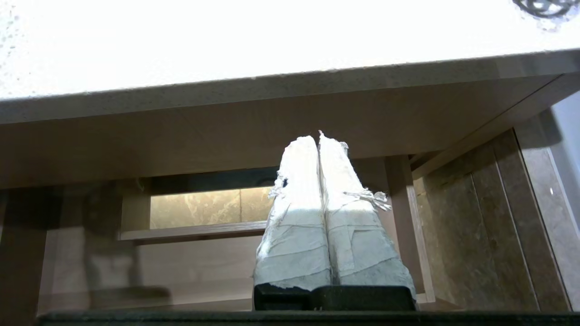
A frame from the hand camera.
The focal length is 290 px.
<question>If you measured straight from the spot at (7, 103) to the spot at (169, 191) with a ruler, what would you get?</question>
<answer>60.0 cm</answer>
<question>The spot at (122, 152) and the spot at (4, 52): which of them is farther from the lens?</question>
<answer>The spot at (122, 152)</answer>
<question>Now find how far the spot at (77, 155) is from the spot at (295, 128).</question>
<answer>31.9 cm</answer>
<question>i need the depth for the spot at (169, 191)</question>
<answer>80.2 cm</answer>
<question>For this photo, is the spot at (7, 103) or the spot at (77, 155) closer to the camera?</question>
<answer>The spot at (7, 103)</answer>
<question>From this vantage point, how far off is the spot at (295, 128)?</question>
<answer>37.5 cm</answer>
